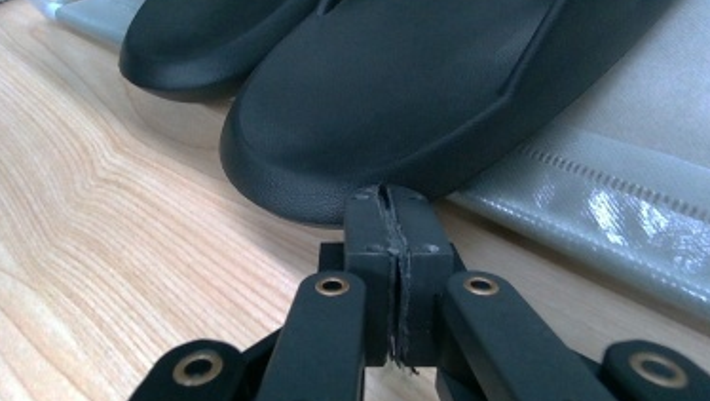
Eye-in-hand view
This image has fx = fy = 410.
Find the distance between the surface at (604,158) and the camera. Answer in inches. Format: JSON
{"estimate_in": 5.2}

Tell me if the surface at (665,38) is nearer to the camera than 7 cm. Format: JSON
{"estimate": false}

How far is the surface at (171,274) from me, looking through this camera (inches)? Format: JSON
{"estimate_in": 5.9}

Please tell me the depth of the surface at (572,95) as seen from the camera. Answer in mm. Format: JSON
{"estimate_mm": 131}

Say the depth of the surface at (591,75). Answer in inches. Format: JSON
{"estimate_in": 5.2}

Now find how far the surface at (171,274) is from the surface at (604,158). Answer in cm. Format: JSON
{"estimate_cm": 15.4}

